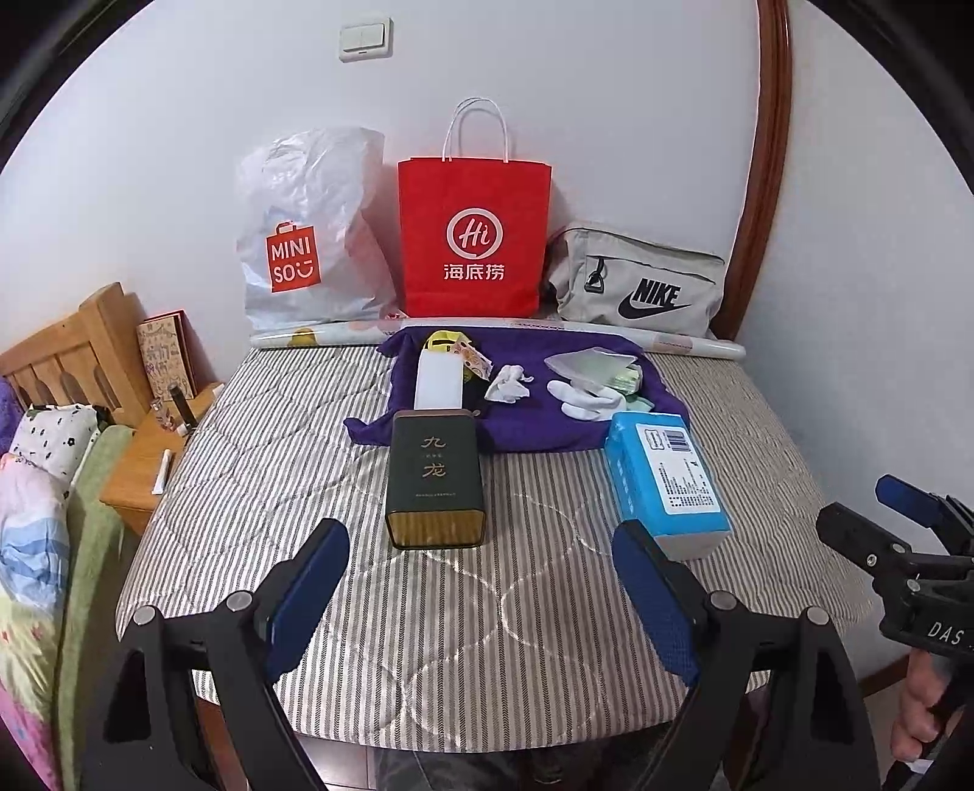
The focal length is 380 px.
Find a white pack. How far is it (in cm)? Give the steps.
Location: (436, 381)
Endpoints: (416, 378), (462, 381)
Span in pixels = sqrt((462 - 416)^2 + (381 - 378)^2) = 46 px
True span ≈ 5.2 cm
Distance from the camera = focal length * true span / span in pixels = 380 * 5.2 / 46 = 43.0 cm
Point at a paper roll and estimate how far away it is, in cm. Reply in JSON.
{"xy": [669, 345], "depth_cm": 58.1}
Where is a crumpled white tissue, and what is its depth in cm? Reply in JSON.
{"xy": [508, 384], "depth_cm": 45.9}
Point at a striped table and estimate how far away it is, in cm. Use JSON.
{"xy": [487, 607], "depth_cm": 28.5}
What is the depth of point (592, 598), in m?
0.292
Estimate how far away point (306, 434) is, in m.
0.417
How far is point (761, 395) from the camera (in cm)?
54.6
